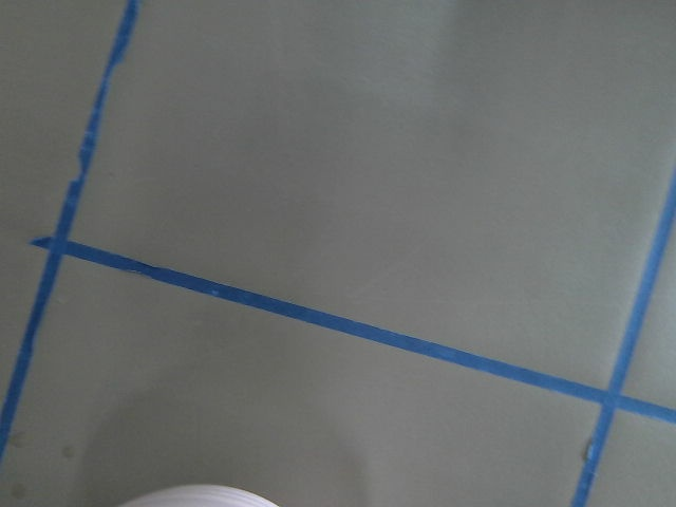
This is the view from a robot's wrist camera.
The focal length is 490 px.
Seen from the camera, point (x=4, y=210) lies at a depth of 33.8 cm.
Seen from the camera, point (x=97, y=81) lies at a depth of 33.8 cm.
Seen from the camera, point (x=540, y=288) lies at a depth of 34.5 cm.
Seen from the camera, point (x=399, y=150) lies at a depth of 34.2 cm.
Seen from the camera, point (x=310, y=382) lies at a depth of 34.3 cm.
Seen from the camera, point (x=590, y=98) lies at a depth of 34.4 cm.
